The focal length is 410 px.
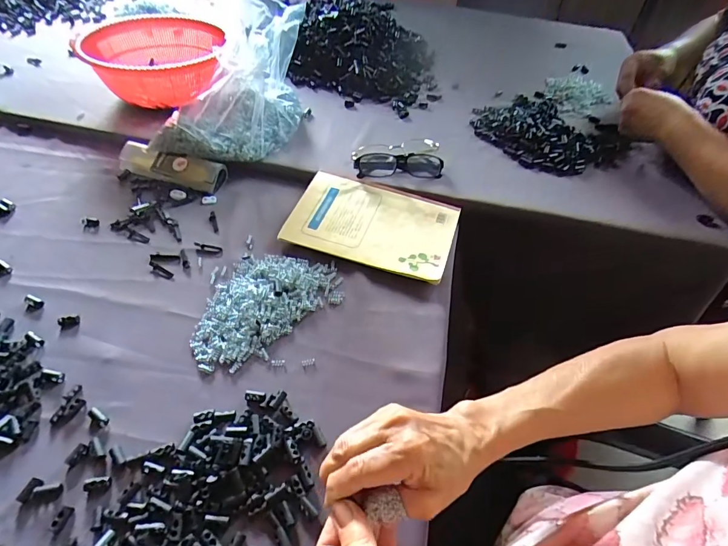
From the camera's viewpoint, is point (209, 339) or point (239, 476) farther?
point (209, 339)

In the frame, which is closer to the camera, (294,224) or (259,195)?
(294,224)

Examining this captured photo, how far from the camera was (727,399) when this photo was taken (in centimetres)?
32.6

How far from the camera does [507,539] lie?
0.397 m

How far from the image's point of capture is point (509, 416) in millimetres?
322

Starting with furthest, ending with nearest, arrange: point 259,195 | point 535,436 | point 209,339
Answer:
point 259,195, point 209,339, point 535,436

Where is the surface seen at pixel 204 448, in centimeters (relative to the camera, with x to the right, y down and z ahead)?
(-13.5, 14.8, 34.6)

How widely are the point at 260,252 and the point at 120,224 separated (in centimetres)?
19.2

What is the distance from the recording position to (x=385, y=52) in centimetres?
83.0

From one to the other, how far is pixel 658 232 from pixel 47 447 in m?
0.724

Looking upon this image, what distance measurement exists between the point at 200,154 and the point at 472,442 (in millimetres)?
521

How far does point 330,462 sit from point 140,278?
331 millimetres

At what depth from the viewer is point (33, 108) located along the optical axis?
722 millimetres

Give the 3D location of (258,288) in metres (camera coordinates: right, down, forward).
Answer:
(-0.118, 0.017, 0.458)

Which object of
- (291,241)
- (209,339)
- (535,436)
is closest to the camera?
(535,436)

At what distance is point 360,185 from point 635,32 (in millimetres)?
2078

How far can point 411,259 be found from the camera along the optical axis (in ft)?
1.641

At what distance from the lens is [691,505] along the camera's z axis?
0.236m

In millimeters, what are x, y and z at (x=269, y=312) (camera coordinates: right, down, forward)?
(-101, 42, 439)

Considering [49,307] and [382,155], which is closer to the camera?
[49,307]

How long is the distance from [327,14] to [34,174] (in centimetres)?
61.9

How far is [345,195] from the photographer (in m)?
0.568

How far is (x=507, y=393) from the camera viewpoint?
1.141 ft
